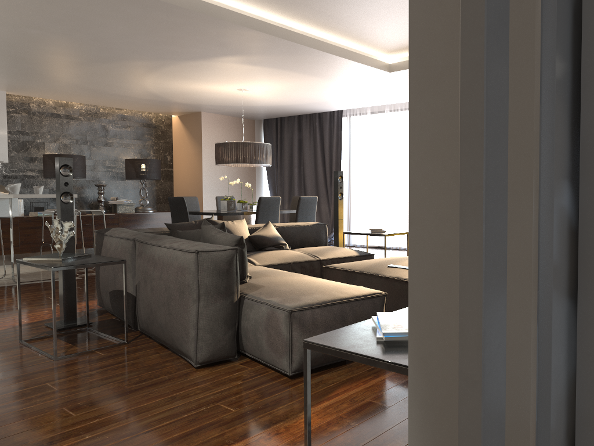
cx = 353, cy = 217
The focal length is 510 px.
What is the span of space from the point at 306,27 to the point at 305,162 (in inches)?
191

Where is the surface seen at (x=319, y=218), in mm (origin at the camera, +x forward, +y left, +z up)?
(9901, 644, -14)

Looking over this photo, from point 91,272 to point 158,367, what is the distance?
4287 mm

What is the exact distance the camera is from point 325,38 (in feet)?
18.2

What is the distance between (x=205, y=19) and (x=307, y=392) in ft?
12.6

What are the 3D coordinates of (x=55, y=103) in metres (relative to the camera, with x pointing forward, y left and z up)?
(8.27, 4.83, 1.86)

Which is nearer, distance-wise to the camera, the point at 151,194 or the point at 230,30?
the point at 230,30

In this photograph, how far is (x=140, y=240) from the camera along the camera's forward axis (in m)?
3.56

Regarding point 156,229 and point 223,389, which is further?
point 156,229

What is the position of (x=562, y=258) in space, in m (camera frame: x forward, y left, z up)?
(0.74, -0.30, -0.06)

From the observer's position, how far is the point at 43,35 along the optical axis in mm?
4845

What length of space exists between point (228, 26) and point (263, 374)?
3199mm

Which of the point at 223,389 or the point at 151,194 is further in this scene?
the point at 151,194

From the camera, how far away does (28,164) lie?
8.00 meters

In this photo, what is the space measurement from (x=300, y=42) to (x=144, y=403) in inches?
151

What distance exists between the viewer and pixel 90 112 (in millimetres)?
8697

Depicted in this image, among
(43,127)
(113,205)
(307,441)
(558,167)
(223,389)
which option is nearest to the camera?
(558,167)

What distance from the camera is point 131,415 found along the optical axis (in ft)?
7.51

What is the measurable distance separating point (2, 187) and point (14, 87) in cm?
142

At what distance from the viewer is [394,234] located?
219 inches

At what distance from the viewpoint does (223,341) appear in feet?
9.65

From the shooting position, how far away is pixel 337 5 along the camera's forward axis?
460 cm

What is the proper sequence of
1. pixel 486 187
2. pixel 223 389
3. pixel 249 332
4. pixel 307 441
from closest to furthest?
pixel 486 187
pixel 307 441
pixel 223 389
pixel 249 332
